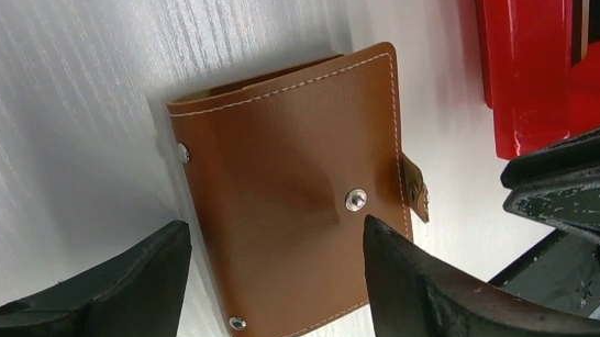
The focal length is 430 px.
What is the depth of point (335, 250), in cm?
16.5
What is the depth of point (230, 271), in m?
0.154
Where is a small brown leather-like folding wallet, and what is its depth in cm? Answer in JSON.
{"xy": [292, 156], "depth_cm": 14.5}
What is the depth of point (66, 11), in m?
0.114
